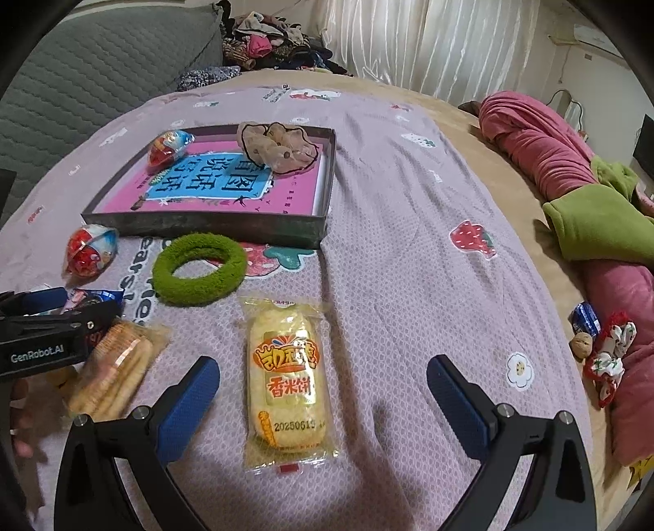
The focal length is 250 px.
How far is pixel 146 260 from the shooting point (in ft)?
0.65

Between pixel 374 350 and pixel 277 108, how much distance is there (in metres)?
0.54

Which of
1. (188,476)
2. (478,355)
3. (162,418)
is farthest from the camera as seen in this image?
(478,355)

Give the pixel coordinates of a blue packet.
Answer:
(587, 319)

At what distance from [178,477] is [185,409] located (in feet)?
0.24

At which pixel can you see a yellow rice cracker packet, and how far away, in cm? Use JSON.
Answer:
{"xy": [286, 380], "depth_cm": 12.1}

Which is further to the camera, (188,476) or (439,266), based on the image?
(439,266)

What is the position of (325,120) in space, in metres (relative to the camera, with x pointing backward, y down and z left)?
(-0.406, -0.317, 0.000)

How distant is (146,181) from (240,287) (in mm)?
259

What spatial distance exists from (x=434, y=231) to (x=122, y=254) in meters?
0.34

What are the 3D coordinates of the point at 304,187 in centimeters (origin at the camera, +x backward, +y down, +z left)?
(-27.3, -11.3, 2.4)

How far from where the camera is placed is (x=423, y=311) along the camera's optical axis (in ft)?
0.60

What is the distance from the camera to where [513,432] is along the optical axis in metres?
0.05

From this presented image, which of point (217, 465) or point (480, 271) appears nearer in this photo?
point (217, 465)

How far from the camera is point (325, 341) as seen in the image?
16.1 cm

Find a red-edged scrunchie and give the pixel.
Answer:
[611, 355]

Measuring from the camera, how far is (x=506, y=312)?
0.19 meters

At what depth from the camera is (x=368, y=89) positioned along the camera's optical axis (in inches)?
32.39

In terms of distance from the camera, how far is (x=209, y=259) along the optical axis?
0.20 meters

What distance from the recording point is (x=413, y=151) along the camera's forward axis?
379 millimetres
